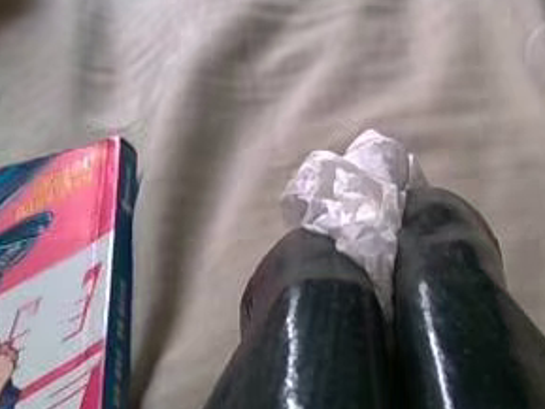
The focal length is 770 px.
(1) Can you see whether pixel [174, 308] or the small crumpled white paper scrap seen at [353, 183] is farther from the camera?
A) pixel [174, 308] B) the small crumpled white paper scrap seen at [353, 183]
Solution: A)
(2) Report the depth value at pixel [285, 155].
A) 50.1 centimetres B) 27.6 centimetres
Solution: B)
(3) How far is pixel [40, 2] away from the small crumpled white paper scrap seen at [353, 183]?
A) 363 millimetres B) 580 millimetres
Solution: A)
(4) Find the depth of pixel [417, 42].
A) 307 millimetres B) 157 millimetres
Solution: A)
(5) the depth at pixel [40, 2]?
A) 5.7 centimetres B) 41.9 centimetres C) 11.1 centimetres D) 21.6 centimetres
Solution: B)
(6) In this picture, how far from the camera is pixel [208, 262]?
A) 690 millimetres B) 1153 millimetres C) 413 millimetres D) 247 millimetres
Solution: D)
